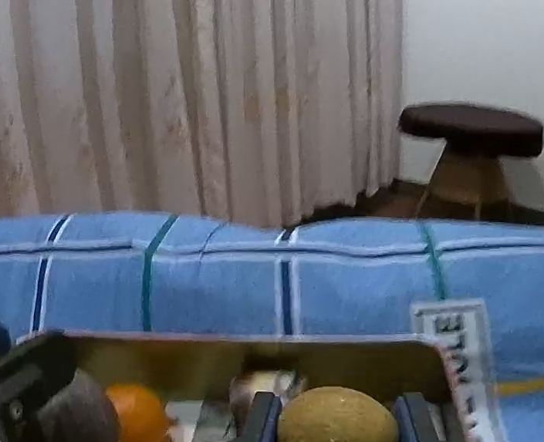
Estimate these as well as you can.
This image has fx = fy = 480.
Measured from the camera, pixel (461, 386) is 20 cm away.
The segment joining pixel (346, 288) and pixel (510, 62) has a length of 223 cm.
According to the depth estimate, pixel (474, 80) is 214 cm from the camera.
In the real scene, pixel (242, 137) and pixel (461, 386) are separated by 145 cm, point to point.
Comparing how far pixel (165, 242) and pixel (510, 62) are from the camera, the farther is pixel (510, 62).
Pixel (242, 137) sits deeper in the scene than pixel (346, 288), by 137 cm.
